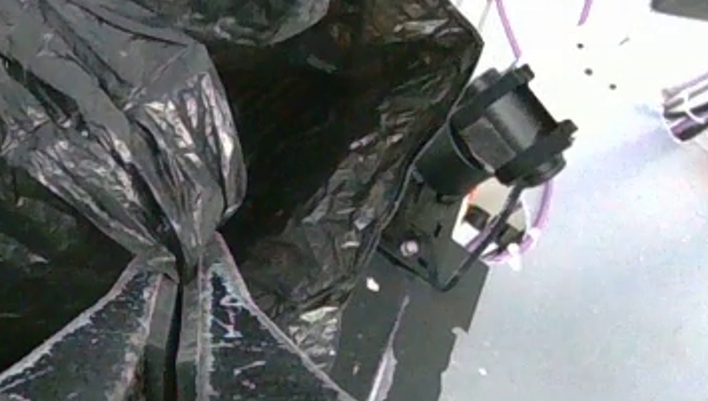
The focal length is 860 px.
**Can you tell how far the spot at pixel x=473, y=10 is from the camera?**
Around 860 mm

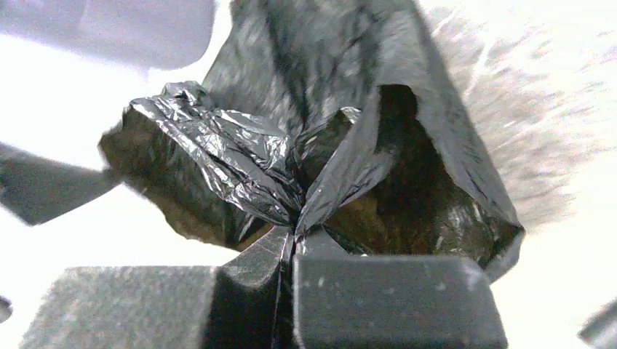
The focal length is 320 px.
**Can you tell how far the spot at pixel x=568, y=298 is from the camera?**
Around 273 mm

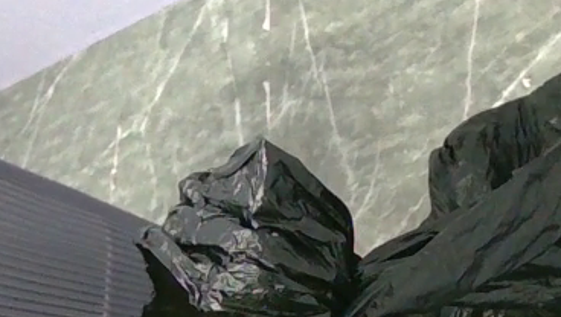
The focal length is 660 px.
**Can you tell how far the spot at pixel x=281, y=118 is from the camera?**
Around 663 mm

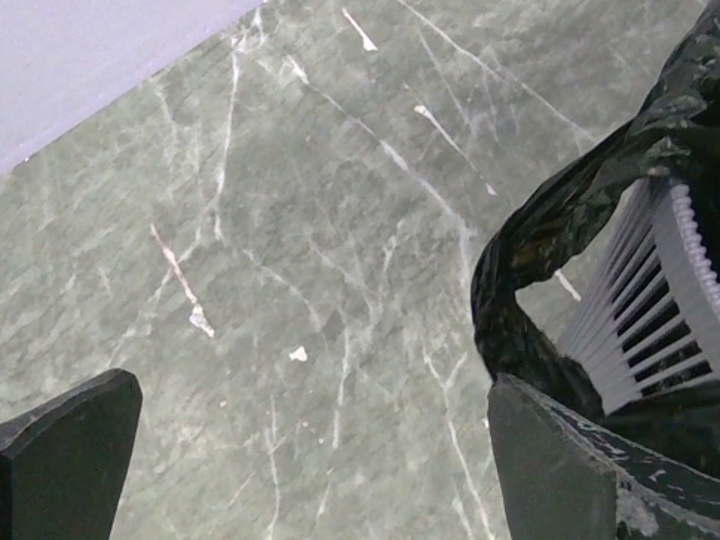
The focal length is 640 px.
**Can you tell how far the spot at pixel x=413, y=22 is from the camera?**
Around 521 mm

